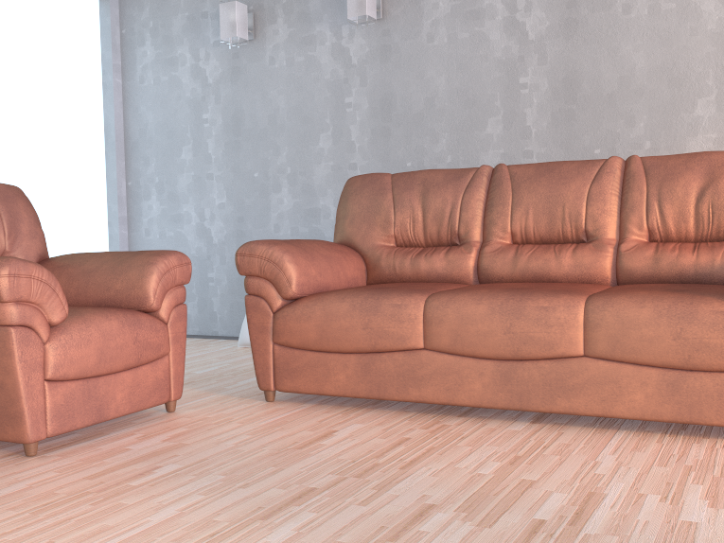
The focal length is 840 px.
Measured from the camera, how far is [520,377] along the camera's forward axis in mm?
2889

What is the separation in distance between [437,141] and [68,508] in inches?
130

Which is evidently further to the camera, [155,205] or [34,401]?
[155,205]

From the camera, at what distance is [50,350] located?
257 centimetres

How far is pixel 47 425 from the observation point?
101 inches

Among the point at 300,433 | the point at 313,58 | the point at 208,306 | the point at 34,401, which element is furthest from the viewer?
the point at 208,306

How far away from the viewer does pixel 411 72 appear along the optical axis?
4.87 m

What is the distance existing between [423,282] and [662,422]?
116 cm

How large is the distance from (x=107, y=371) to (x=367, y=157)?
8.50 ft

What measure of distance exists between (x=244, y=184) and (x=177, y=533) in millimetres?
3731

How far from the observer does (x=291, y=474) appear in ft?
7.64

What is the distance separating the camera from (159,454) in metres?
2.56

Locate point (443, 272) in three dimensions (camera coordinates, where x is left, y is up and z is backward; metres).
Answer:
(-0.35, -0.01, -3.61)

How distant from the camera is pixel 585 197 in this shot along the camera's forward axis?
11.4ft

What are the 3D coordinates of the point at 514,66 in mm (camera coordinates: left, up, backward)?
(-819, 1105, -4611)

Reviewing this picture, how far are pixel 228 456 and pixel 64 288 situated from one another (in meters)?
1.12

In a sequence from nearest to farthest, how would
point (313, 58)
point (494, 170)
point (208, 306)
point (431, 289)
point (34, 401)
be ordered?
point (34, 401)
point (431, 289)
point (494, 170)
point (313, 58)
point (208, 306)

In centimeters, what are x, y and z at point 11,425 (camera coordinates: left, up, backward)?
(108, -47, -252)

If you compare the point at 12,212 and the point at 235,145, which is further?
the point at 235,145

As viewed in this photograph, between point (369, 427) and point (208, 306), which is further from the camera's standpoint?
point (208, 306)

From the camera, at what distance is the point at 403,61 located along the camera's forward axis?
4.89 meters

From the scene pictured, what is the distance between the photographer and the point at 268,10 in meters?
5.26

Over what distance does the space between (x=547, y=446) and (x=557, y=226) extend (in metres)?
1.17
